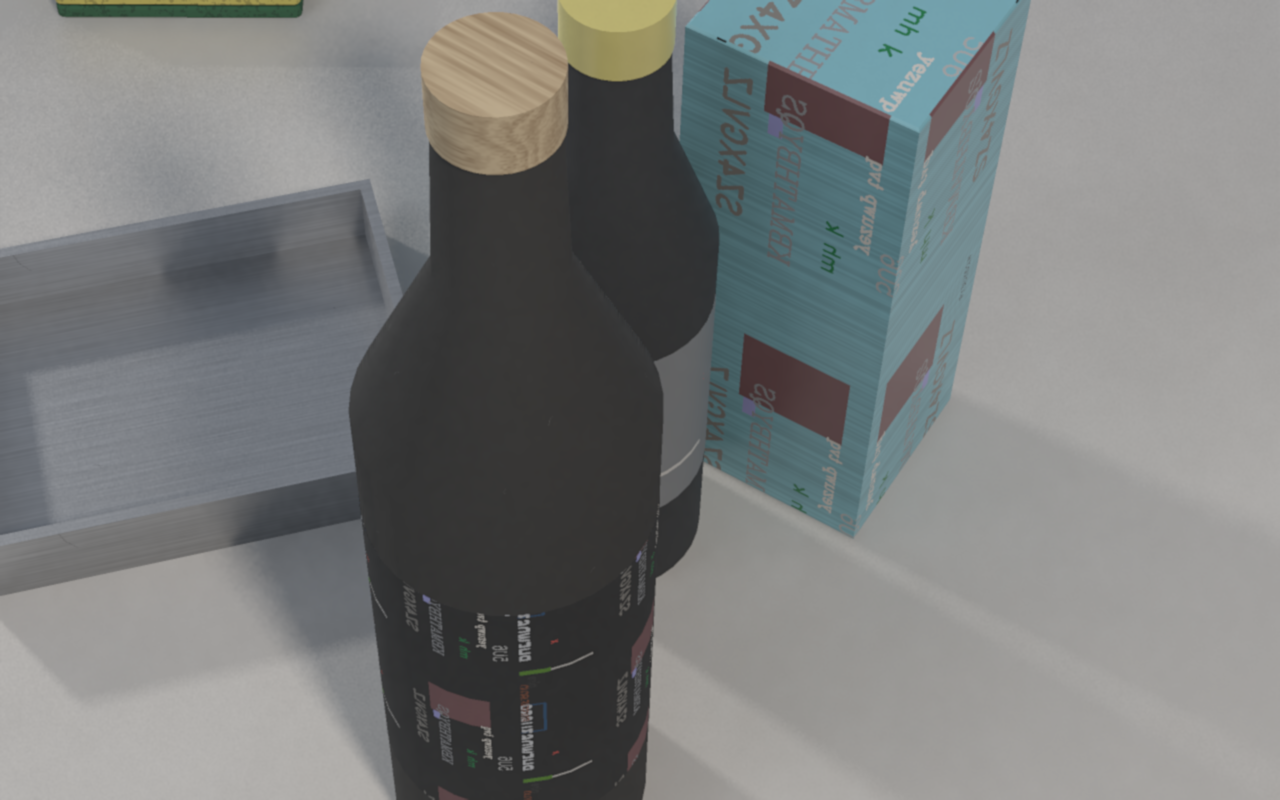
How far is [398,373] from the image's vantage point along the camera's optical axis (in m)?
0.564

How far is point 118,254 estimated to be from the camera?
0.838 m

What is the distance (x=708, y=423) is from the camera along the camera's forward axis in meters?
0.794

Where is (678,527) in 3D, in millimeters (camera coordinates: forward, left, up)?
(771, -12, -40)

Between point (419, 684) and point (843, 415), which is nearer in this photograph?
point (419, 684)

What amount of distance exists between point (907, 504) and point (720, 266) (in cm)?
12.2

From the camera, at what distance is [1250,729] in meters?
0.756

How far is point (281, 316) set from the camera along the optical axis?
2.761 ft

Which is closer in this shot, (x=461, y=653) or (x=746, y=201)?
(x=461, y=653)

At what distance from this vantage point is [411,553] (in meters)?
0.590

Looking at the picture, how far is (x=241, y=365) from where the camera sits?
32.61 inches

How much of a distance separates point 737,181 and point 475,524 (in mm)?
171

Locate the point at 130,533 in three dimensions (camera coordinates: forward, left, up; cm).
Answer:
(76.8, 15.9, -4.2)

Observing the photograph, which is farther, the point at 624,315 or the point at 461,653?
the point at 624,315

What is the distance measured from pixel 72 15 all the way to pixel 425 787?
38.1 cm

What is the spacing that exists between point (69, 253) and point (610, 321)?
0.323 m

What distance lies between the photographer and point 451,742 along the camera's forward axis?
656 millimetres
